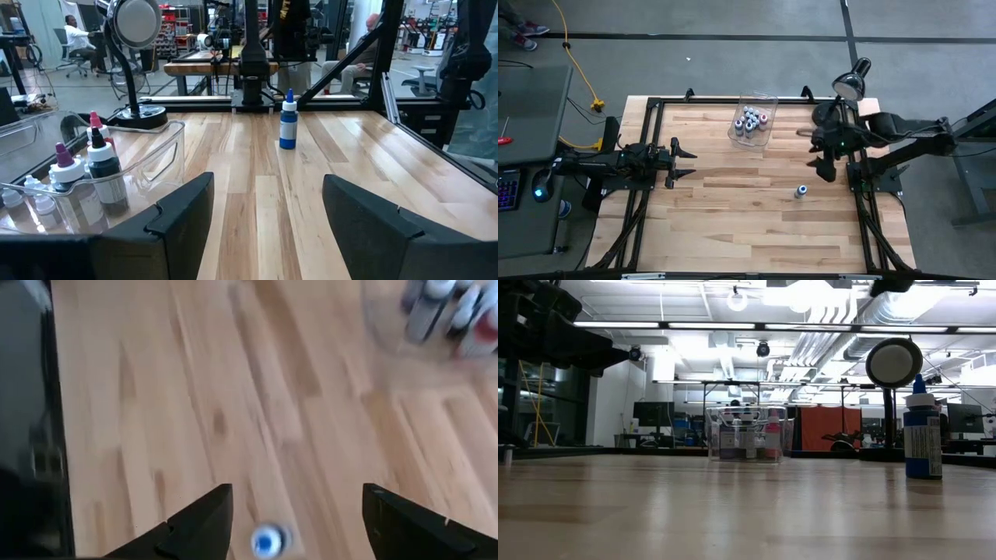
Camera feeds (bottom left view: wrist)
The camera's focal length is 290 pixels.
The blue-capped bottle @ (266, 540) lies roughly 18.5cm from the fingertips.
